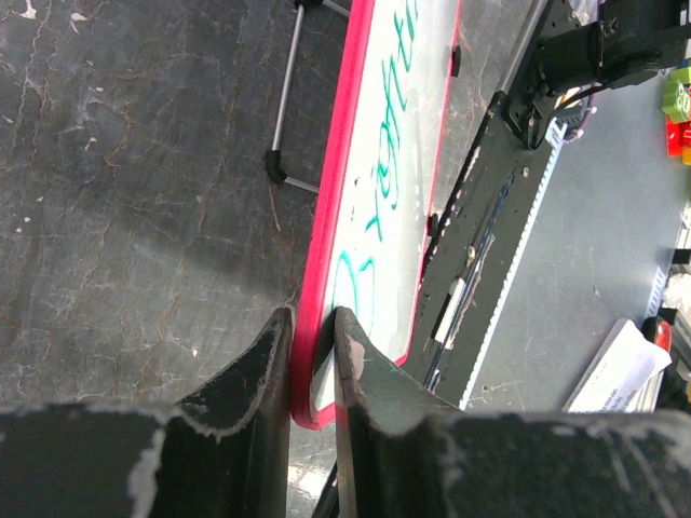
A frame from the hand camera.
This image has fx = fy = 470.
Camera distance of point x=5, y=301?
about 250 millimeters
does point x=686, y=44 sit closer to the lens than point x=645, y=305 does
yes
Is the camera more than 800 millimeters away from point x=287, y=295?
no
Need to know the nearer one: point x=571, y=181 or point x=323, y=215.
point x=323, y=215
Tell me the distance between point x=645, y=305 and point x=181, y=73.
about 761 millimeters
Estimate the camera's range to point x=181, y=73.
about 309 millimeters
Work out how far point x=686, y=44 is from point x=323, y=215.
about 473 millimeters
